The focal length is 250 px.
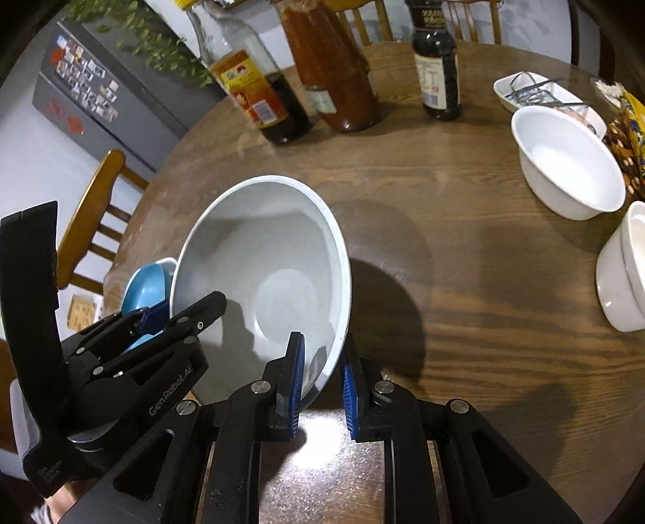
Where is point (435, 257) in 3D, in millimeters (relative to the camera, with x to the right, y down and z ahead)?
(83, -13, 165)

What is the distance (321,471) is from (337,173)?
0.257 m

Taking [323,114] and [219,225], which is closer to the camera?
[219,225]

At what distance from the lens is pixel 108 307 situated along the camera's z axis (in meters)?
0.348

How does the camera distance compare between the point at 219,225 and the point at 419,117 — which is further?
the point at 419,117

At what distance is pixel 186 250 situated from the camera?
155mm

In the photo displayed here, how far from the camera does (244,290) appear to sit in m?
0.174

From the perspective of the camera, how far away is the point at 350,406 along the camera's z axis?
74 millimetres

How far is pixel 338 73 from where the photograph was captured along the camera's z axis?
0.176 m

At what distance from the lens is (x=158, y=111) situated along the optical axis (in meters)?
0.799

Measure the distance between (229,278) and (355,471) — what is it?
0.164 meters

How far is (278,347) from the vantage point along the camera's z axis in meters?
0.168

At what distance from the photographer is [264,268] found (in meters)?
0.173

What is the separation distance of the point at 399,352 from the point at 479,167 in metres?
0.175

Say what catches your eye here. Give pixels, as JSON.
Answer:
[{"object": "white bowl", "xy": [564, 161]}, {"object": "white cup", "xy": [621, 274]}]

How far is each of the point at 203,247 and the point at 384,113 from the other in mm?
249

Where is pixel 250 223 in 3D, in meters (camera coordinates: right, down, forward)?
(-0.047, -0.035, 0.160)
